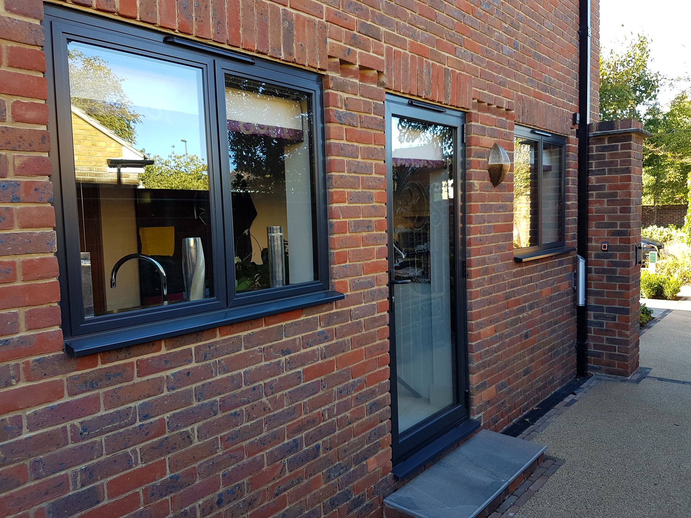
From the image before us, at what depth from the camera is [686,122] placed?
2125 centimetres

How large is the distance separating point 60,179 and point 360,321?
1.71 metres

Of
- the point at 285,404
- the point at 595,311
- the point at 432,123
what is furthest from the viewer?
the point at 595,311

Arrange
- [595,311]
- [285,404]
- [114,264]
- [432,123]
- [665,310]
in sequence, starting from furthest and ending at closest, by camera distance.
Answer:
[665,310], [595,311], [432,123], [285,404], [114,264]

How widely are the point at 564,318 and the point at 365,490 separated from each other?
11.8 ft

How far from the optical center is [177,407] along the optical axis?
211 cm

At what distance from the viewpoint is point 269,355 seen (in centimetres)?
246

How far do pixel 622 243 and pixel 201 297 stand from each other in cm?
520

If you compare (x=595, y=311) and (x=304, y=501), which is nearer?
(x=304, y=501)

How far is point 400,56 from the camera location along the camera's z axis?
3.20 metres

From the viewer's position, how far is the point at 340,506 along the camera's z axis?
2.83m

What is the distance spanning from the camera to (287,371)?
254 centimetres

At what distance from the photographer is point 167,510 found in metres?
2.07

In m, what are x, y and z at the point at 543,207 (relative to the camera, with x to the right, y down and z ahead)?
(2.09, -0.55, 5.34)

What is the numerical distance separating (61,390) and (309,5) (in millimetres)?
2102

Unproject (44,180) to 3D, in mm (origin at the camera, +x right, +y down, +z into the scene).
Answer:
(-1022, -267, 1725)

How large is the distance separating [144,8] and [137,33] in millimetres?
103

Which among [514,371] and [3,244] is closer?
[3,244]

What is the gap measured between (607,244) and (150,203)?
5.35 m

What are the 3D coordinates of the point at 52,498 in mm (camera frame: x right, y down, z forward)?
(-1008, 823, 1745)

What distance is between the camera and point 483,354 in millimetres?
4121

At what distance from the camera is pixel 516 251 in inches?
185

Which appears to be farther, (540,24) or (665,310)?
(665,310)
